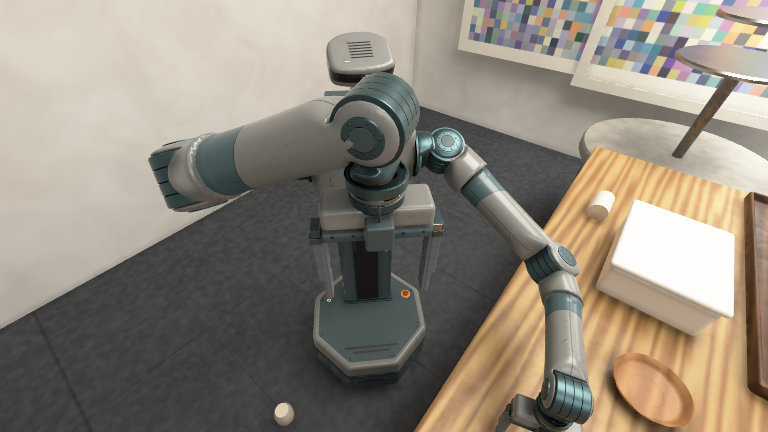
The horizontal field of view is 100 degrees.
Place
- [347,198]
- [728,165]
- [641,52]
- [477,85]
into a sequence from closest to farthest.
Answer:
[347,198], [728,165], [641,52], [477,85]

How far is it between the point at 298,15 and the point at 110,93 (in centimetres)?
136.0

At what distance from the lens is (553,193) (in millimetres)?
2764

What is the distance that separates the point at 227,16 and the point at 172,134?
0.830m

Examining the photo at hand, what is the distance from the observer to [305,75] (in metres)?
2.691

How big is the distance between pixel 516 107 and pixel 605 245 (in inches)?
96.52

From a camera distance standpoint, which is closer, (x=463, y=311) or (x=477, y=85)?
(x=463, y=311)

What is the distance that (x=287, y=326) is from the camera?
1848 mm

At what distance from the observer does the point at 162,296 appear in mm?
1990

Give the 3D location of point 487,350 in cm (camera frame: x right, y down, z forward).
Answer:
(30.1, 39.1, 93.7)

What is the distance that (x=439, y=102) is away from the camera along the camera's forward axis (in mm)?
3849

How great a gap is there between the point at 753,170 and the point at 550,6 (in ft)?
5.794

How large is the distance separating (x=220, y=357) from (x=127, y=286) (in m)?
0.879

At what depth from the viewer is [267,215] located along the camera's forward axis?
8.332 feet

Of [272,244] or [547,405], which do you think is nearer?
[547,405]

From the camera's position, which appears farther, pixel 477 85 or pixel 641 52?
pixel 477 85

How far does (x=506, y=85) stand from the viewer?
325.3 centimetres

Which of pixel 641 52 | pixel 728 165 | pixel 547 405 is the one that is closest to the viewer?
pixel 547 405

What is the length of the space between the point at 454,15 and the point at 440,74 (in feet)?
1.944

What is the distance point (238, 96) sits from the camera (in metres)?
2.322

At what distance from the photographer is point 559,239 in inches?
49.82

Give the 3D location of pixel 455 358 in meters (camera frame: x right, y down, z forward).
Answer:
(0.382, 0.760, 1.718)

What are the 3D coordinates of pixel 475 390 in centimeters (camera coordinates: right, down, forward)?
(24.4, 46.4, 85.7)
